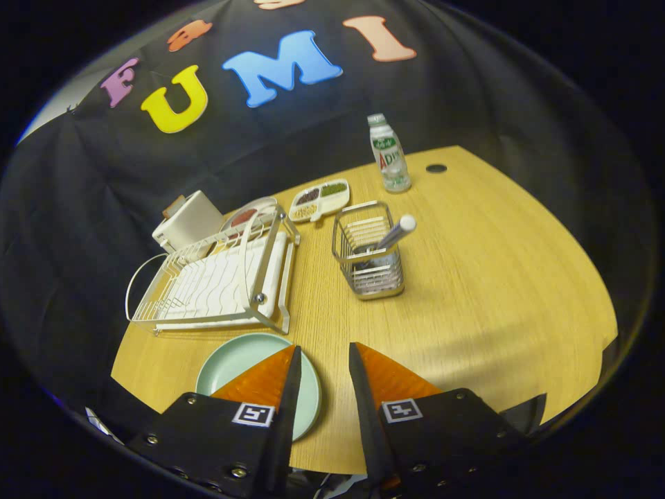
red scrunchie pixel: not in the image
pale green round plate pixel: (235, 360)
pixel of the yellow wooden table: (499, 291)
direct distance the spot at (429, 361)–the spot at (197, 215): 692 millimetres
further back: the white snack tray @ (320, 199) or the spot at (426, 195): the white snack tray @ (320, 199)
